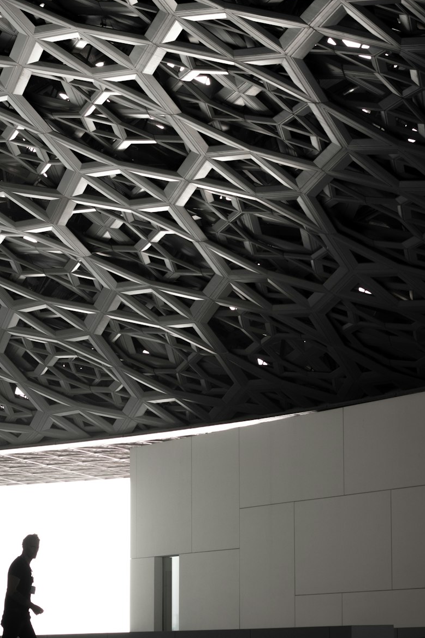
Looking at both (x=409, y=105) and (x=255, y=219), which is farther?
(x=255, y=219)

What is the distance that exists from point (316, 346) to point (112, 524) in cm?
2082

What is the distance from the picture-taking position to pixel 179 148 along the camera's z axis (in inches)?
954

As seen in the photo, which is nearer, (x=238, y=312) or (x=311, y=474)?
(x=311, y=474)

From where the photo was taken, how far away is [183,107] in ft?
74.0

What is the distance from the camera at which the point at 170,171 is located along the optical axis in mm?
24588

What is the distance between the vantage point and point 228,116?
73.7 ft

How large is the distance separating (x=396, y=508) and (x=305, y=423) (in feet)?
11.9

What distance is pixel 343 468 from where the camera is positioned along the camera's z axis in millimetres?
24498

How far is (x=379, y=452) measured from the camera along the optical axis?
23.7 metres

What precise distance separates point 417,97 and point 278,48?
323 cm

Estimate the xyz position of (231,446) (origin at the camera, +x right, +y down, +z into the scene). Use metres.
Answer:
(0.54, 3.70, 27.60)

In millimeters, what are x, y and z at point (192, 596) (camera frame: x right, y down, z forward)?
(-583, 8076, 27768)

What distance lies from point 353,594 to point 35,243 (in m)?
14.1

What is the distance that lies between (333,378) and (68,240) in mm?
9476

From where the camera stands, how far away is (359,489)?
23.9m

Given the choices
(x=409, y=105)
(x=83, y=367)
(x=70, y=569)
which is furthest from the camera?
(x=70, y=569)

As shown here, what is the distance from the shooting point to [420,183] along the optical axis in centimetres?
2228

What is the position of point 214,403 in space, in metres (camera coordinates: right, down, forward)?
(0.07, 2.98, 33.68)

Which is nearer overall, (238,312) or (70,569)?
(238,312)

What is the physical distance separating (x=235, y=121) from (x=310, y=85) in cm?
276

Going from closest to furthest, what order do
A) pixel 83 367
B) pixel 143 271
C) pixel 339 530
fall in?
pixel 339 530, pixel 143 271, pixel 83 367

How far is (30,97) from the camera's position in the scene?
23.4 m
